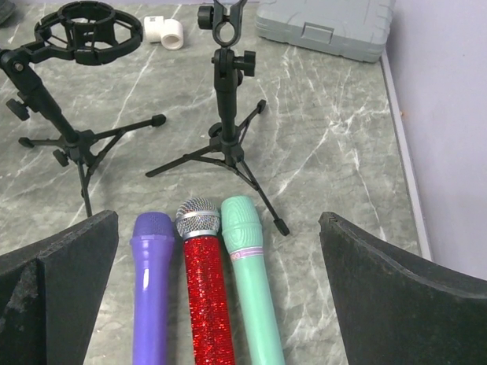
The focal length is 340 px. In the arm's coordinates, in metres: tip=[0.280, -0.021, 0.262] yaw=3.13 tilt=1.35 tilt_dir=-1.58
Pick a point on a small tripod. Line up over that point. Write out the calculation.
Small tripod: pixel (232, 66)
Where the gripper would land: (231, 298)
Gap right in the picture ≈ 0.005 m
Gap up in the picture ≈ 0.154 m
Picture right, in the arm's axes = (cos(yaw), sin(yaw)) = (cos(3.13), sin(3.13)) = (-1.000, 0.012)
Picture up, in the arm's axes = (-sin(yaw), cos(yaw)) = (-0.012, -1.000)
Move = gap right × picture right + gap up × picture up = 0.005 × (-1.000, 0.012) + 0.154 × (-0.012, -1.000) = (-0.007, -0.154) m
Target = tip + move = (0.280, -0.021) + (-0.007, -0.154) = (0.273, -0.175) m
Distance to move = √((-0.007)² + (-0.154)²) = 0.154 m
Already lined up (within 0.02 m)? 0.154 ≥ 0.02, so no
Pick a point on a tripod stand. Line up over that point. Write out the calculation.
Tripod stand: pixel (88, 18)
Where the gripper would land: (231, 298)
Gap right in the picture ≈ -0.139 m
Gap up in the picture ≈ 0.242 m
Picture right, in the arm's axes = (cos(yaw), sin(yaw)) = (cos(3.13), sin(3.13)) = (-1.000, 0.012)
Picture up, in the arm's axes = (-sin(yaw), cos(yaw)) = (-0.012, -1.000)
Move = gap right × picture right + gap up × picture up = -0.139 × (-1.000, 0.012) + 0.242 × (-0.012, -1.000) = (0.136, -0.244) m
Target = tip + move = (0.280, -0.021) + (0.136, -0.244) = (0.416, -0.265) m
Distance to move = √(0.136² + (-0.244)²) = 0.279 m
Already lined up (within 0.02 m)? 0.279 ≥ 0.02, so no
